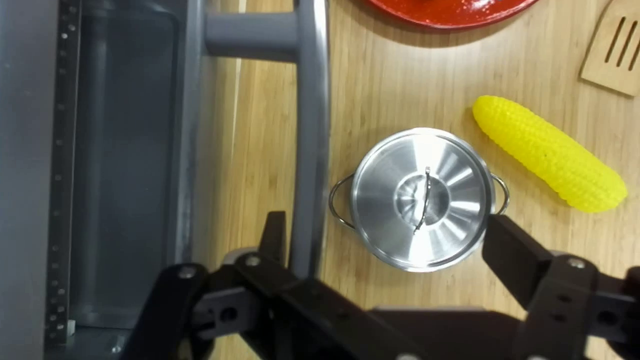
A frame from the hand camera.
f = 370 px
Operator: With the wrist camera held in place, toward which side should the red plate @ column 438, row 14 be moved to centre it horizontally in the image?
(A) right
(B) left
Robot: (B) left
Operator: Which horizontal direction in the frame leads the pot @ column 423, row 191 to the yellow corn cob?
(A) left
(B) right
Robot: (B) right
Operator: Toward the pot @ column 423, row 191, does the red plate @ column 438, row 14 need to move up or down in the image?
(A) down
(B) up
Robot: (A) down
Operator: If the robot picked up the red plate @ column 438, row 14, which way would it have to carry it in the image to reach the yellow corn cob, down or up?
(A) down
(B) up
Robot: (A) down
